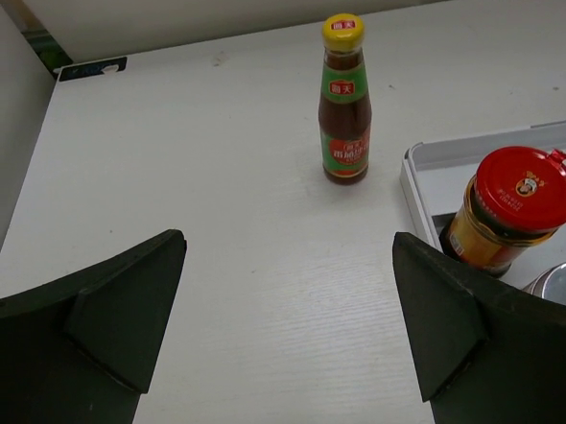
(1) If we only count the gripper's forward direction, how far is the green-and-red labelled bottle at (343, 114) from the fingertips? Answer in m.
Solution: 0.20 m
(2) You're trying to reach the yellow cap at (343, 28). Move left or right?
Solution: right
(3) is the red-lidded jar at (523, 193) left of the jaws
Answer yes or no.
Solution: no
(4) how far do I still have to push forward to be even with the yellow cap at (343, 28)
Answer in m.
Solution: 0.20 m
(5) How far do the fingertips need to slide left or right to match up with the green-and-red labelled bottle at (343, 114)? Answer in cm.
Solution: 4 cm to the right
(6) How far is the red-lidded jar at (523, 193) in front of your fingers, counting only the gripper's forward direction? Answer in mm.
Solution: 79 mm
